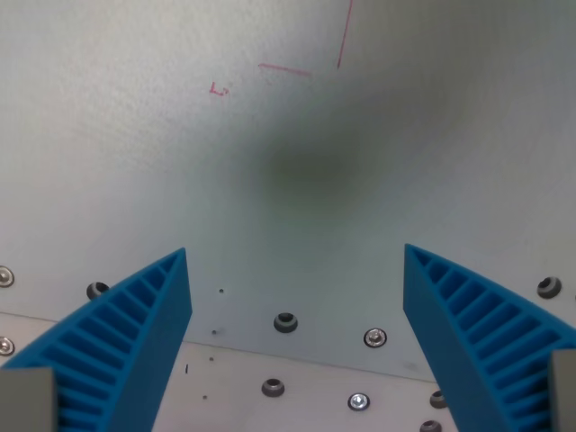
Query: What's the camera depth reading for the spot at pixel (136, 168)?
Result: 368 millimetres.
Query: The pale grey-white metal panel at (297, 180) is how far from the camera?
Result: 371 millimetres.
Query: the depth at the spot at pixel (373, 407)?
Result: 459 millimetres.
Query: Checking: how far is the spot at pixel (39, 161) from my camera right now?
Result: 366 millimetres.
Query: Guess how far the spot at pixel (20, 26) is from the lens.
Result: 329 millimetres.
